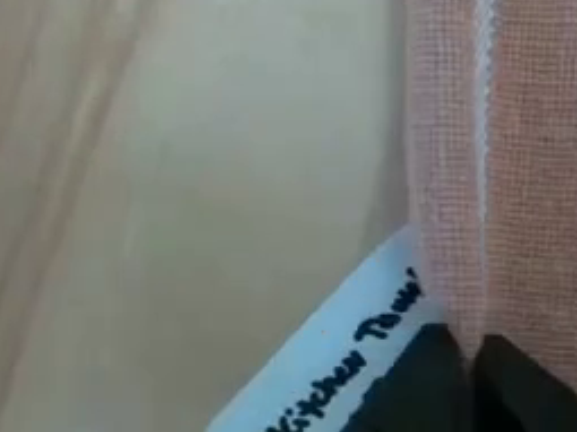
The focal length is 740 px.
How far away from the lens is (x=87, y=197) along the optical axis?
0.111 metres

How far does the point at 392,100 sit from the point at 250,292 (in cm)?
3.6

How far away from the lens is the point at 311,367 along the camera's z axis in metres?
0.110

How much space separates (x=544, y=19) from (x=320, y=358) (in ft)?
0.202

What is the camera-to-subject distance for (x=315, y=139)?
0.111m

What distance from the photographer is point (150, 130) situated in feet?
0.365

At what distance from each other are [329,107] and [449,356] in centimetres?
4.2

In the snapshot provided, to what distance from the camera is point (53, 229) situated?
0.364ft

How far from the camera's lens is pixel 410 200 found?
10.7cm

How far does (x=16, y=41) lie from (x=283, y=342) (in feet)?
0.189

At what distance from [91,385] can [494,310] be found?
6.0cm

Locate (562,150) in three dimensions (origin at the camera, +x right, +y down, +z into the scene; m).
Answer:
(0.042, -0.010, 0.107)

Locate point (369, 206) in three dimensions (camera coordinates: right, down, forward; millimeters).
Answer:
(13, -1, 111)

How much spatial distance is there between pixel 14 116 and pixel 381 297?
0.059m

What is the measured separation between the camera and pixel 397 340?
109 millimetres

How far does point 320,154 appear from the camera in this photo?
0.111 meters

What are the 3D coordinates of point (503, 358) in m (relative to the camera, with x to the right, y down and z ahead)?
(0.028, 0.018, 0.091)

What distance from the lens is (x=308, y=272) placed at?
0.366 ft
